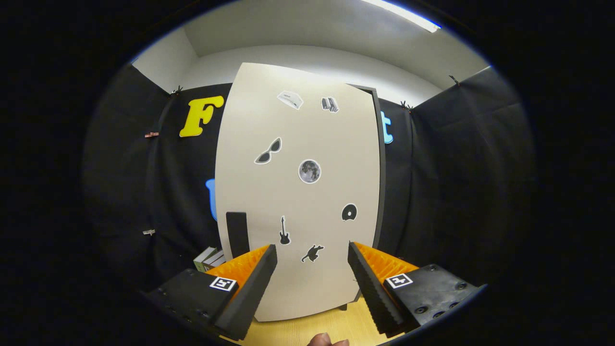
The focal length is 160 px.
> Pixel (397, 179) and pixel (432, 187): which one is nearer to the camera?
pixel (432, 187)
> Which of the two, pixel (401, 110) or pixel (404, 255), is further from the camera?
pixel (401, 110)
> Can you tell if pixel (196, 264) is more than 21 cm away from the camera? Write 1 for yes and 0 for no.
1
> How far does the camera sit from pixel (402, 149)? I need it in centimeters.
112.1 cm
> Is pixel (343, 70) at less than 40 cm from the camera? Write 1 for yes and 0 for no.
0
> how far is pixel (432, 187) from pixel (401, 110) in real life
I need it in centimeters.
83.8 cm
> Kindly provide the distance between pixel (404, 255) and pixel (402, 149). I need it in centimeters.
102.9 cm
